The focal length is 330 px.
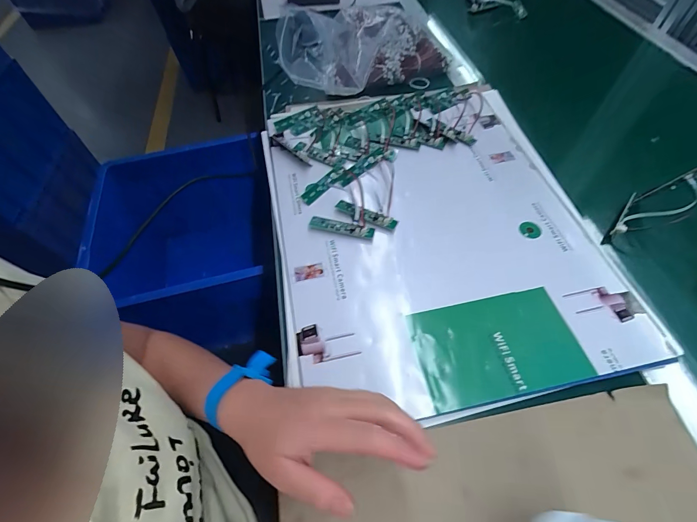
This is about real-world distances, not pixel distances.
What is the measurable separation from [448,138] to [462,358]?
1.093 feet

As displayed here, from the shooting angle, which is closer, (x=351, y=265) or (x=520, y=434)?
(x=520, y=434)

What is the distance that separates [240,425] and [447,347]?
0.671ft

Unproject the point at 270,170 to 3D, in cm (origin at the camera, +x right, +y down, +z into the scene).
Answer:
(-11.1, -13.0, 47.8)

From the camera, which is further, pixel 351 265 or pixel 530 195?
pixel 530 195

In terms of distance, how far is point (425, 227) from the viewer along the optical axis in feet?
1.40

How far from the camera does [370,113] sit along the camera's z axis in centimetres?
52.9

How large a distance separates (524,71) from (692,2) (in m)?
0.33

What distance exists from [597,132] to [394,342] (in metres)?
1.00

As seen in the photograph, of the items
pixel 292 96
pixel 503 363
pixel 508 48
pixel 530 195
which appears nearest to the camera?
pixel 503 363

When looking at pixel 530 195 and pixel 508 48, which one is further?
pixel 508 48

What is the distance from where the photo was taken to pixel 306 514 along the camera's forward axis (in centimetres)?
27.8

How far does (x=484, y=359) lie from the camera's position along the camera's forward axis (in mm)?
332

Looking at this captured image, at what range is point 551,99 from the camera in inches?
39.04

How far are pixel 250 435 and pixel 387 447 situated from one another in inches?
4.20

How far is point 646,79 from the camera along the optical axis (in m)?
0.81

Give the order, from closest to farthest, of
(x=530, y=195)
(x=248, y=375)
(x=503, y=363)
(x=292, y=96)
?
1. (x=248, y=375)
2. (x=503, y=363)
3. (x=530, y=195)
4. (x=292, y=96)

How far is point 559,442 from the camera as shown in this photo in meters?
0.30

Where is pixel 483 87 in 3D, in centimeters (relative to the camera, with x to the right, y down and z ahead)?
(24.5, -31.6, 60.8)

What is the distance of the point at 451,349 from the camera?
337mm

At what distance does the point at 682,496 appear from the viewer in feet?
0.91

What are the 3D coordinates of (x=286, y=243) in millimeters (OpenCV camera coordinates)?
(-77, -21, 417)

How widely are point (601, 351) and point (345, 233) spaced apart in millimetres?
294
